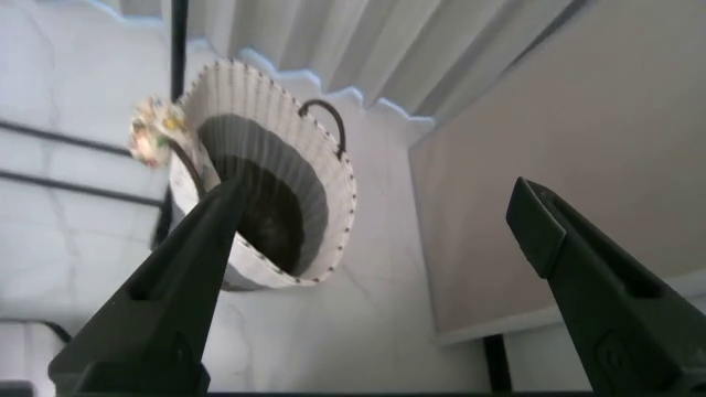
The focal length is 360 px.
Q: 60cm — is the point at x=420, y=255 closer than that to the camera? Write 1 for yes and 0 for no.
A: 0
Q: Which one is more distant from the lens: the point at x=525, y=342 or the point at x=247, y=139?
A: point at x=525, y=342
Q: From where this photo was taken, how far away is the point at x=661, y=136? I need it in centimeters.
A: 77.6
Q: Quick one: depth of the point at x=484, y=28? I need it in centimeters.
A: 126.5
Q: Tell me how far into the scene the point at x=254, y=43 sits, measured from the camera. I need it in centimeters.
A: 139.2
